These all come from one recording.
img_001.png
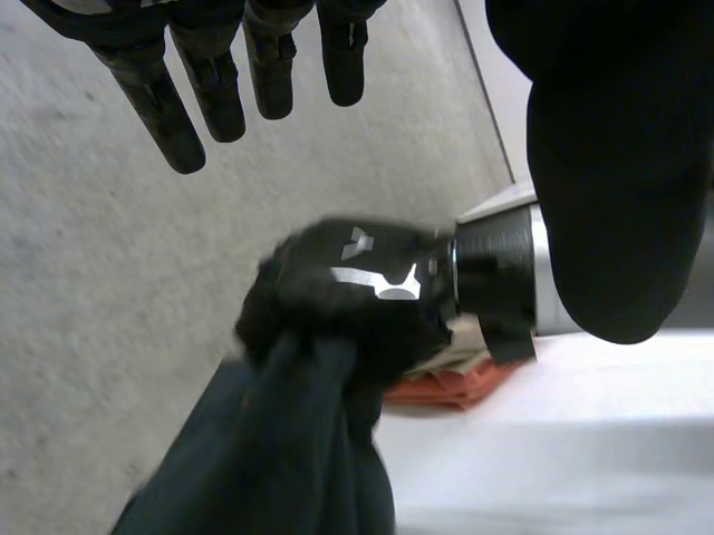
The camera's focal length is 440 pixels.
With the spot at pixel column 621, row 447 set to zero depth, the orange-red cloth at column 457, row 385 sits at 14.6 cm.
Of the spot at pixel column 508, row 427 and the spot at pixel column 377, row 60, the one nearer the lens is the spot at pixel column 508, row 427.
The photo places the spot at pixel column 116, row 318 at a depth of 61.3 cm.
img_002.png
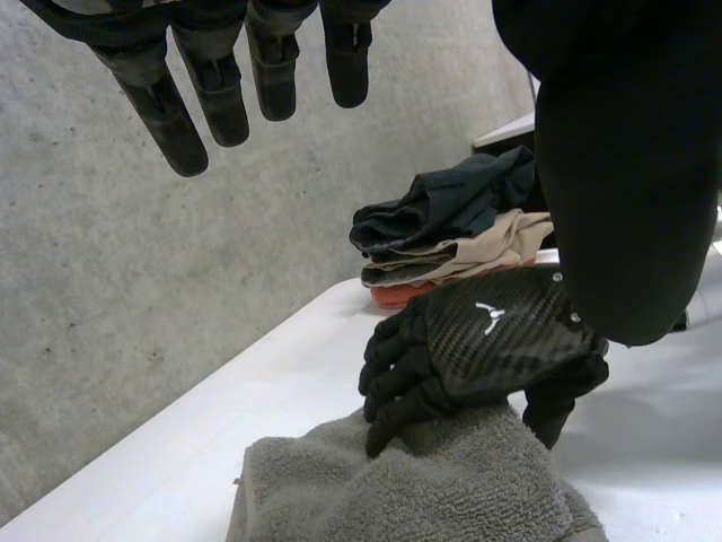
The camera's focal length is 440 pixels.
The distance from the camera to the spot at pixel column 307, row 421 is 47.2 cm.
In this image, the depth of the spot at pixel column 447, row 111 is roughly 155.6 cm.
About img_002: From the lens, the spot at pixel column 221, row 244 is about 76.1 cm away.
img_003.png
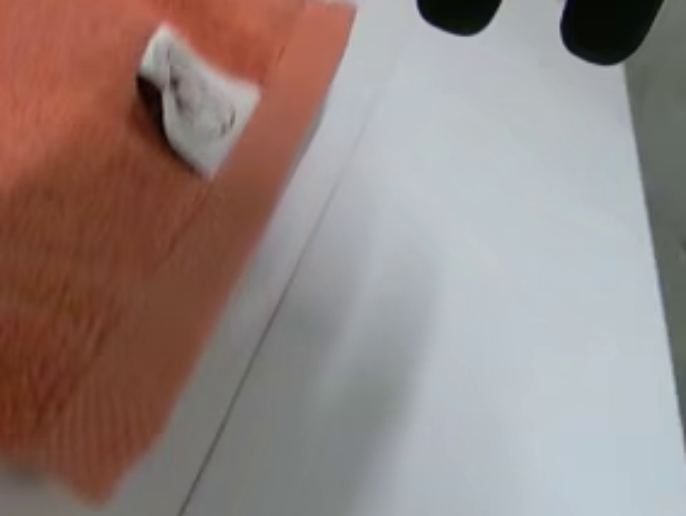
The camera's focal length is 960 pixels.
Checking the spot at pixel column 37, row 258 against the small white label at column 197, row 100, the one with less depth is the spot at pixel column 37, row 258.
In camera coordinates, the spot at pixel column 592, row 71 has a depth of 55.0 cm.
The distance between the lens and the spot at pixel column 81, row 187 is 21.0 cm.
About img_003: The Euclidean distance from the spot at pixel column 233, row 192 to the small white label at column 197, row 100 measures 2.9 cm.
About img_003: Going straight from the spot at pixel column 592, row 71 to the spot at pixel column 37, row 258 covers 42.7 cm.
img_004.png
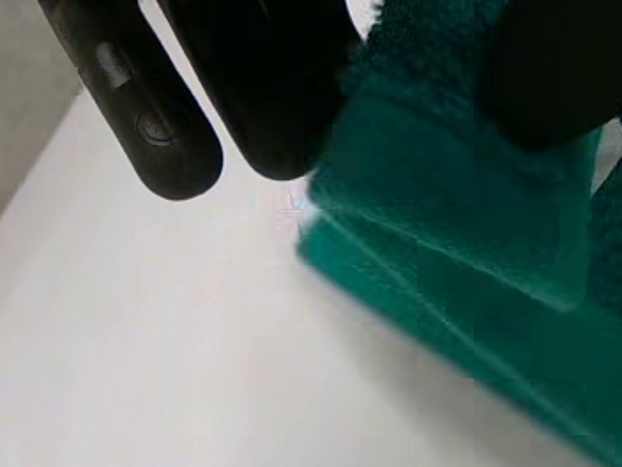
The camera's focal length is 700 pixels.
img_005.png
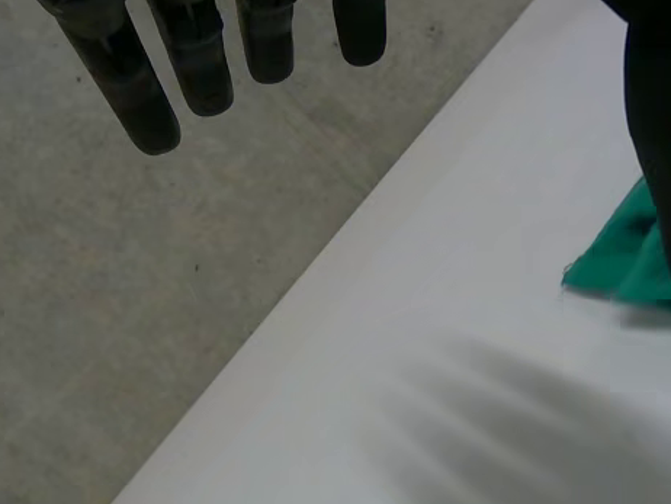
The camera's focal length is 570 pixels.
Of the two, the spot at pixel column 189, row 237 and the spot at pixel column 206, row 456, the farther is the spot at pixel column 189, row 237.
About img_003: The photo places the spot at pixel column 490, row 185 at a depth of 34.5 cm.
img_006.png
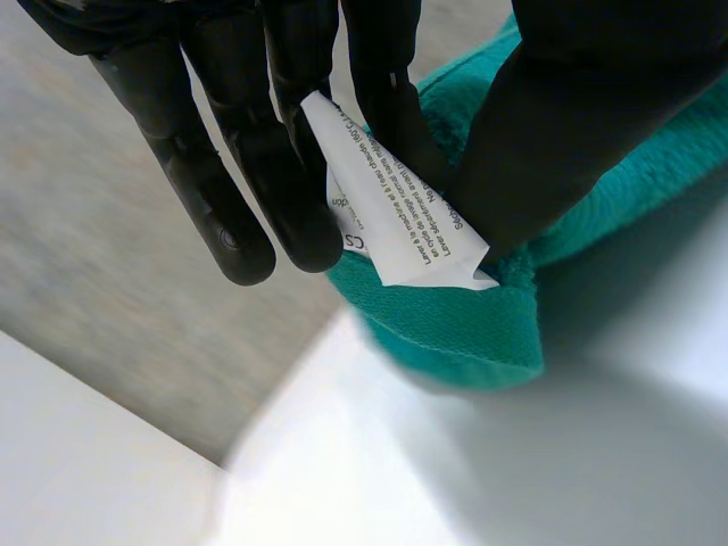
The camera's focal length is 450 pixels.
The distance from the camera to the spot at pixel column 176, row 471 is 50.5 cm.
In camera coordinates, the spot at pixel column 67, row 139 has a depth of 51.6 cm.
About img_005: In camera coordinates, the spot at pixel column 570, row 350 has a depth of 26.7 cm.
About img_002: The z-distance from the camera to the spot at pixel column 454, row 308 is 26.4 cm.
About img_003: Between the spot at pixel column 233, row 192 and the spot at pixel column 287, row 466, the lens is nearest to the spot at pixel column 287, row 466.
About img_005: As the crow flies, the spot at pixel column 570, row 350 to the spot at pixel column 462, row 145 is 35.1 cm.
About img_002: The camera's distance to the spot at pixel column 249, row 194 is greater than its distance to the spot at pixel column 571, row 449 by 50.1 cm.
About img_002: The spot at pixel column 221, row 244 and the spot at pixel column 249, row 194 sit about 11.7 cm from each other.
